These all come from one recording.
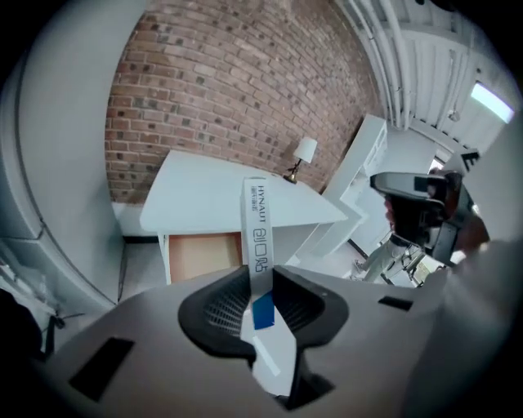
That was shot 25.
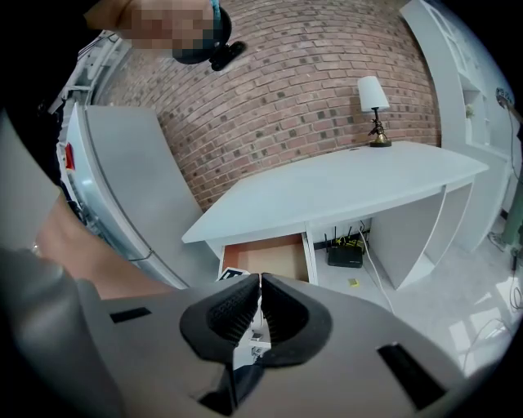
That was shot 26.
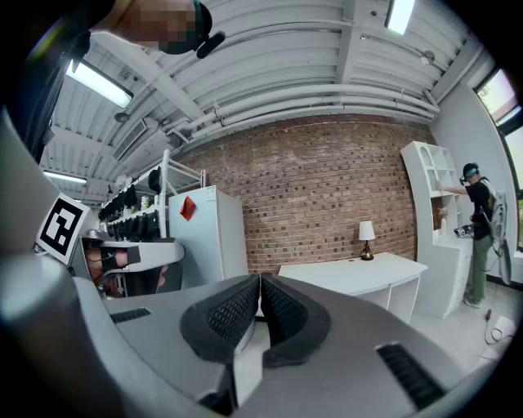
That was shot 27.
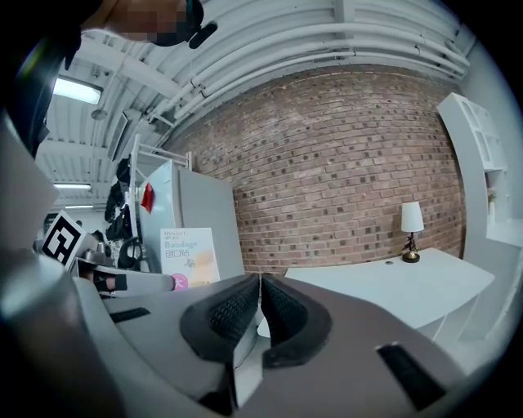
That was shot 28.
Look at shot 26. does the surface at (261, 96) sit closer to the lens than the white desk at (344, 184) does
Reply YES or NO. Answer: NO
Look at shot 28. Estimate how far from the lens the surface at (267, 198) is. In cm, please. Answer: approximately 95.7 centimetres
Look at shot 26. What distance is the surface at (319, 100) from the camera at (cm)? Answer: approximately 52.3 centimetres
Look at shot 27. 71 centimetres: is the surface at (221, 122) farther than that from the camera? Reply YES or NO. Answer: YES
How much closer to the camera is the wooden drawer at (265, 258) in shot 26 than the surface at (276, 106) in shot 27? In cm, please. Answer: 70.1 centimetres
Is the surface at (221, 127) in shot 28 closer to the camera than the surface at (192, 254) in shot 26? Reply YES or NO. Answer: NO
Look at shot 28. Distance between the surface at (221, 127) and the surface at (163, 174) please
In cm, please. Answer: approximately 90.9 centimetres
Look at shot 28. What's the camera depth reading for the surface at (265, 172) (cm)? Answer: approximately 95.9 centimetres
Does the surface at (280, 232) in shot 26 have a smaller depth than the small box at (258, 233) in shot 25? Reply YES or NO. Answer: NO
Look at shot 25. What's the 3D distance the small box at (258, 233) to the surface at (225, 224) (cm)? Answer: approximately 23.8 centimetres
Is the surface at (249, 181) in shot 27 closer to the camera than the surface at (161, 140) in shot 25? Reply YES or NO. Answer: NO
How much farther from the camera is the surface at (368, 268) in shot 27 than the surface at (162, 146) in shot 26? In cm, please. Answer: 16.8 centimetres
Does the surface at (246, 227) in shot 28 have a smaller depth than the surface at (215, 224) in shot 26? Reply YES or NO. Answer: NO
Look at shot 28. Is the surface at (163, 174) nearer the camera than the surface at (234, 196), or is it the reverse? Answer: the surface at (163, 174)
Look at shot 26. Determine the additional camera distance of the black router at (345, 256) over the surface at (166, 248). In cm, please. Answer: approximately 23.2 centimetres
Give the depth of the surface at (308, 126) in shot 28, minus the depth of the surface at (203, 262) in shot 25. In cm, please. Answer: 37.6 centimetres
